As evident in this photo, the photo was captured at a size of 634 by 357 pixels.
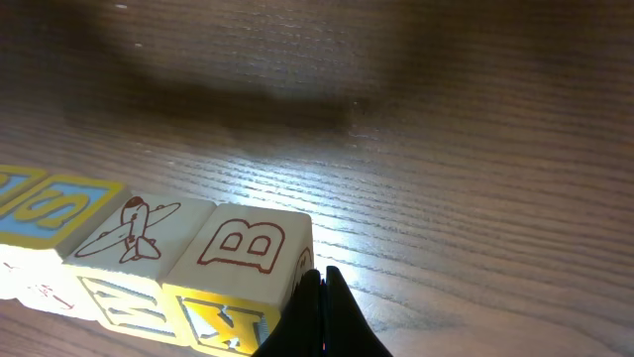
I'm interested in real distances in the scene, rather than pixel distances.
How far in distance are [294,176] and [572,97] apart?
0.406ft

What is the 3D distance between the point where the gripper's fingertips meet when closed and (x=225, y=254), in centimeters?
2.9

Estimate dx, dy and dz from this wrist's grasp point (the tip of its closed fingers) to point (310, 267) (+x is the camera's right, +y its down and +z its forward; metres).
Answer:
(-0.001, -0.008, 0.002)

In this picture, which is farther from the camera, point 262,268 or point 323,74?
point 323,74

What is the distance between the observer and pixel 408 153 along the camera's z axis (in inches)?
5.83

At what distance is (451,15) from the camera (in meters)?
0.130

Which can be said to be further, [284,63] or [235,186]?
[235,186]

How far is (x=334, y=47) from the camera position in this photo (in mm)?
141

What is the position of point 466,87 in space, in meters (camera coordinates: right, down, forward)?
(0.065, -0.038, 0.137)

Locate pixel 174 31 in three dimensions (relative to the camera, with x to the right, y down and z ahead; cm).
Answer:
(-6.5, -6.9, 15.0)

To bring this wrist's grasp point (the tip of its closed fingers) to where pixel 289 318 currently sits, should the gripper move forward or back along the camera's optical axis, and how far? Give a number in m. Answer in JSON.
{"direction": "back", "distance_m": 0.030}

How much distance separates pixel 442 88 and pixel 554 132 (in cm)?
5.1

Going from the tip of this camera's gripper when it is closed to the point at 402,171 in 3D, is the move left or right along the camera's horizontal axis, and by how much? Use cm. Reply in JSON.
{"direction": "right", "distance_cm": 4.2}

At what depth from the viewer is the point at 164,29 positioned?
15.0 cm

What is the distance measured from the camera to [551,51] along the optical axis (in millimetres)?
128

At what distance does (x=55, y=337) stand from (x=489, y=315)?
278mm

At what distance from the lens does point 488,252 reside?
155mm

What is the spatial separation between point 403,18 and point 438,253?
11.0cm

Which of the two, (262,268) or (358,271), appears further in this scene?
(358,271)

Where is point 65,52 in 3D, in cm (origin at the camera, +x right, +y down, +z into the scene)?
(-12.6, -6.4, 16.2)

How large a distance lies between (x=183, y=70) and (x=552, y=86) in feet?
0.536

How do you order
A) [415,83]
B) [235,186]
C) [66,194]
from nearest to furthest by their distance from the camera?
[66,194] < [415,83] < [235,186]

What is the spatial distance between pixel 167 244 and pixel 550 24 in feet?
0.524

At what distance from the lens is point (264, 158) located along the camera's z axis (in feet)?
0.525

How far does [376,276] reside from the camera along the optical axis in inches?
6.62

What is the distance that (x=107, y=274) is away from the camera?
8.6 cm

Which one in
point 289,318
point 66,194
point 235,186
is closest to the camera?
point 289,318
